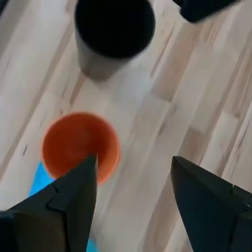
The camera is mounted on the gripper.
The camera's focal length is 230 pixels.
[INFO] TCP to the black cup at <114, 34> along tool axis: 0.219m
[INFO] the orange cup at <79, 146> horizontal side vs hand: left
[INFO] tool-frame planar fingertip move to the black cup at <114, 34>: left: 0.015m and up: 0.069m
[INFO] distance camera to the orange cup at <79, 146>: 0.314m
